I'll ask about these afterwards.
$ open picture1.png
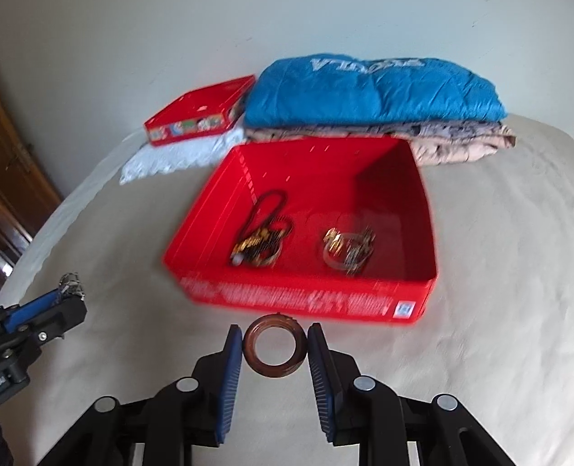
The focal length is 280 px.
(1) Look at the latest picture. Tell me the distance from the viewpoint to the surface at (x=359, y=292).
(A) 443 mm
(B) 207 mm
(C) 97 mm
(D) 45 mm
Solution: B
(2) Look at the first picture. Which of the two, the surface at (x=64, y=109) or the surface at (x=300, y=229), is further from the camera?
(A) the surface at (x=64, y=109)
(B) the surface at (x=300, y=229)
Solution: A
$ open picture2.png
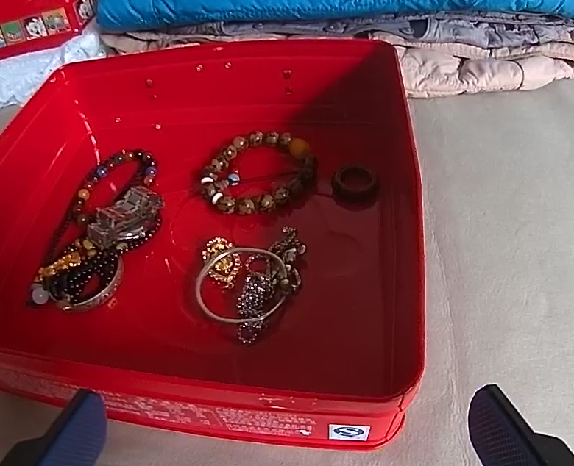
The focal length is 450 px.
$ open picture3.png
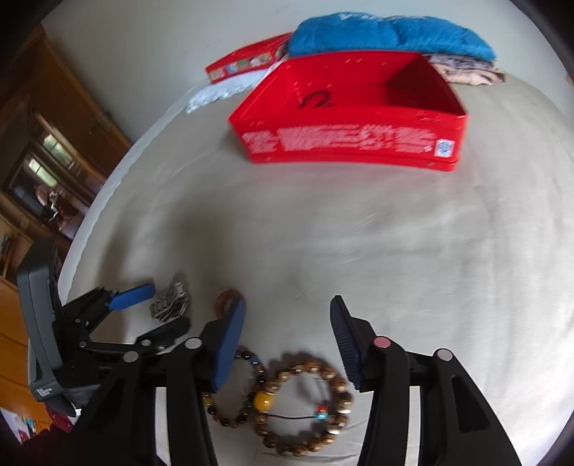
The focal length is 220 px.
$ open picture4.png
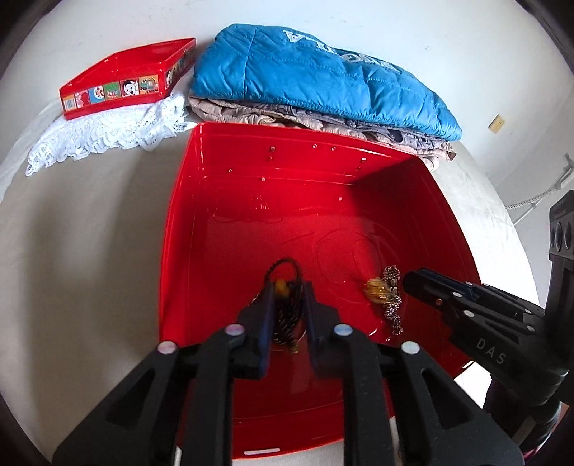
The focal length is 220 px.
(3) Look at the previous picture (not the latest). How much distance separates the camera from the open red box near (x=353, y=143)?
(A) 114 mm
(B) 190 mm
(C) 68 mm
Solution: B
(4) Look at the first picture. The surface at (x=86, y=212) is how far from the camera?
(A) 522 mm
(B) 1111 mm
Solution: A
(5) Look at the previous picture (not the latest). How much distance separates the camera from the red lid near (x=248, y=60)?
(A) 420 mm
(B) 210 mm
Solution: A
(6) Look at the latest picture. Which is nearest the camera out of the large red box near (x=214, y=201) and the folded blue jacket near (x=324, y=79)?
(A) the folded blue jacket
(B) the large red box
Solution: B
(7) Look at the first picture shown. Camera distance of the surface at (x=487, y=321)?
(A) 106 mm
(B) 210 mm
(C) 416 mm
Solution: B
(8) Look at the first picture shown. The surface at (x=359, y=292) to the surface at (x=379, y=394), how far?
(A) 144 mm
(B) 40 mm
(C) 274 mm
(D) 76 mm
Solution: A
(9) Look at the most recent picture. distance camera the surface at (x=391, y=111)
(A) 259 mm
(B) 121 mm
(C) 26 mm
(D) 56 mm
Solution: A
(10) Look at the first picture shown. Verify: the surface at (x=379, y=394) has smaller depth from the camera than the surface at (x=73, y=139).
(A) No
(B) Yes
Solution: B
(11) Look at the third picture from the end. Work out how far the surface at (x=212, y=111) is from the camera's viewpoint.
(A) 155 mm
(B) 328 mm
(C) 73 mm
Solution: B
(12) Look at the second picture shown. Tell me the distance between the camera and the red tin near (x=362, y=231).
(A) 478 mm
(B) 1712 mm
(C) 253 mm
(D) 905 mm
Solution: C
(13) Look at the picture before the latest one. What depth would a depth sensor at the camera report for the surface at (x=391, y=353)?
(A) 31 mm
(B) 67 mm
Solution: B
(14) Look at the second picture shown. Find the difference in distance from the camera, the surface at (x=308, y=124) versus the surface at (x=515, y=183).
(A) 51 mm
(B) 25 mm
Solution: A
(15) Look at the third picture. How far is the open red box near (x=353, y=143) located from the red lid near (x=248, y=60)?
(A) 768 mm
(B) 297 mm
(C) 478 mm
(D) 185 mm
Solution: C
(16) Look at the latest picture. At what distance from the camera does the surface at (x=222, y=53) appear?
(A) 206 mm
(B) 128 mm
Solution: A
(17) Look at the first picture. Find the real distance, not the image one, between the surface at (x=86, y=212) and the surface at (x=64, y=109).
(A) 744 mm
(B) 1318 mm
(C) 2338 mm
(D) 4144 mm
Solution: A
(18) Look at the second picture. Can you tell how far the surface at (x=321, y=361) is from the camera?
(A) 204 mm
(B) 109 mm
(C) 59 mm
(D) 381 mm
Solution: A
